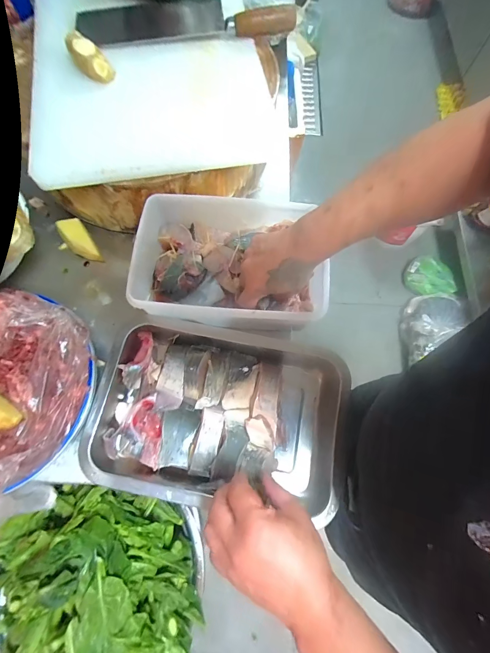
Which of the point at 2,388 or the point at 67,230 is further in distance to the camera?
the point at 67,230

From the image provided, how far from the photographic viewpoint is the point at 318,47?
1.383 meters

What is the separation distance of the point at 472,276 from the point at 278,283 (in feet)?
3.613

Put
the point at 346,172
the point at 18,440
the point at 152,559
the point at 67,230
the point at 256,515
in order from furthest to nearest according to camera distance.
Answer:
the point at 346,172 → the point at 152,559 → the point at 67,230 → the point at 18,440 → the point at 256,515

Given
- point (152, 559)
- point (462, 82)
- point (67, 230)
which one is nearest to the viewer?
point (67, 230)

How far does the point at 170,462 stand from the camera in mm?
384

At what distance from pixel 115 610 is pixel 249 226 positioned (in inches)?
24.24

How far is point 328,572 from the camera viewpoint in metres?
0.261

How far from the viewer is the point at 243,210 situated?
1.462ft

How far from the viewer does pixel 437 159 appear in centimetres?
28.8

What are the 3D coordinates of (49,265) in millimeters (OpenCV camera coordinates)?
(-315, -98, 496)

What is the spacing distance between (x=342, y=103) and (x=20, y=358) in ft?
6.463

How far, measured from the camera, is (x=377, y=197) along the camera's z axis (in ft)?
1.032

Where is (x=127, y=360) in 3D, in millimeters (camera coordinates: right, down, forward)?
(-156, 46, 411)

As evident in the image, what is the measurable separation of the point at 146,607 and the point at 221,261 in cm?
57.2

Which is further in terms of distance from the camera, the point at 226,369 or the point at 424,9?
the point at 424,9

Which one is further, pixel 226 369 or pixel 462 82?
pixel 462 82

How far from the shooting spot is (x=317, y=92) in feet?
4.828

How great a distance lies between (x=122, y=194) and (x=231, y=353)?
262 mm

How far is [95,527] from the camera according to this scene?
0.526m

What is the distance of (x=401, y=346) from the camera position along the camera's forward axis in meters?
1.247

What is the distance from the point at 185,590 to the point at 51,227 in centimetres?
65.8

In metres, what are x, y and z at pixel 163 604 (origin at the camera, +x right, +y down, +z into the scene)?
(-0.135, 0.460, 0.510)
